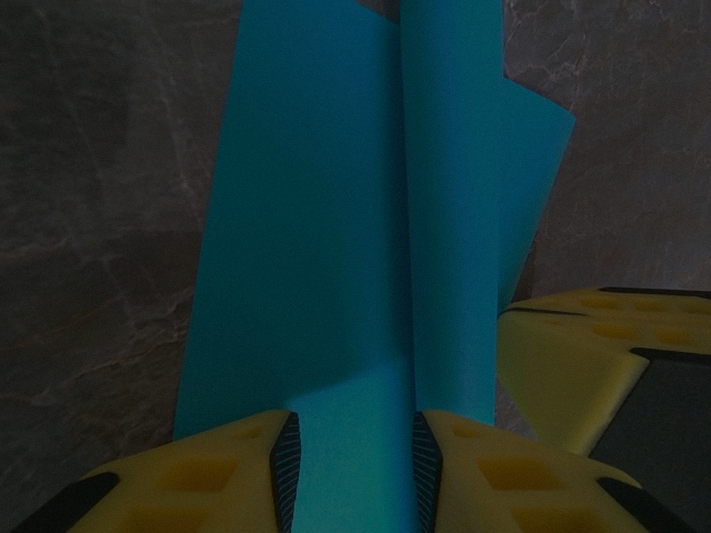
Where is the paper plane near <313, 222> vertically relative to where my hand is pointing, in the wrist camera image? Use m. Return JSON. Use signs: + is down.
{"down_m": -0.044}
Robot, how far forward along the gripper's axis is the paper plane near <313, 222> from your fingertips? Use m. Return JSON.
{"answer_m": 0.009}
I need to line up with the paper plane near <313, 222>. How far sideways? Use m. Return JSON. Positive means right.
{"right_m": -0.008}
